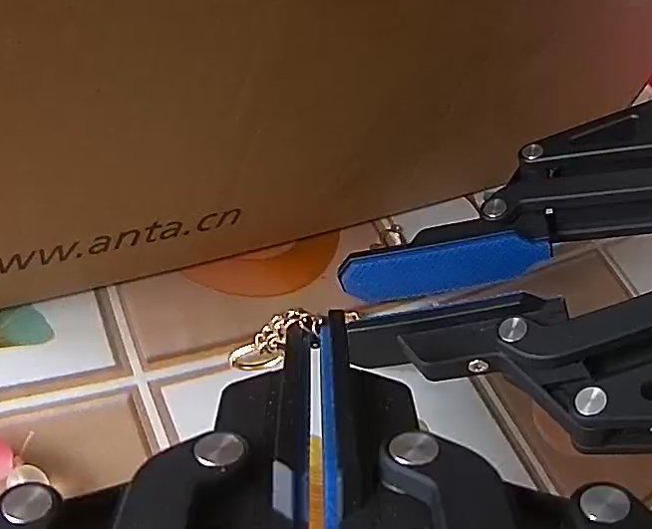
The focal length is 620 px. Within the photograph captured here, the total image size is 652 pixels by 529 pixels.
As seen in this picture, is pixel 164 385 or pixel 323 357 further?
pixel 164 385

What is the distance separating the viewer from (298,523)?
73 mm

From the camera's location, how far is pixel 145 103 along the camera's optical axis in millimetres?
110

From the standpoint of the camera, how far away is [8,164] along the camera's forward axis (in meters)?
0.105

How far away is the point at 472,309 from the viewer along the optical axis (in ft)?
0.494

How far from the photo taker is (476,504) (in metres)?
0.071

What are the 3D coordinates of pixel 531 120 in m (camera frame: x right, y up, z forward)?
(0.074, 0.050, 0.207)

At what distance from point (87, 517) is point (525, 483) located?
0.425 ft

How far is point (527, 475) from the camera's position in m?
0.165

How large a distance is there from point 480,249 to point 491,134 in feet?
0.182

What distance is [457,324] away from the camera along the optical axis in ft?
0.500

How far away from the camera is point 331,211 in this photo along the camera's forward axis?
0.612ft

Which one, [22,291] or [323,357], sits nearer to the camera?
[323,357]

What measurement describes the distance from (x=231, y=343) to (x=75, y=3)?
0.101 metres

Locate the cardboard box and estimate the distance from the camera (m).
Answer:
(133,104), 0.109 m

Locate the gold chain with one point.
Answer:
(273,333)

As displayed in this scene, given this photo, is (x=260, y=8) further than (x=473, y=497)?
Yes

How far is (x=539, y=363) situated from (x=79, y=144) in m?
0.110

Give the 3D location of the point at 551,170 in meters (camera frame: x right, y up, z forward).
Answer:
(0.069, 0.027, 0.177)
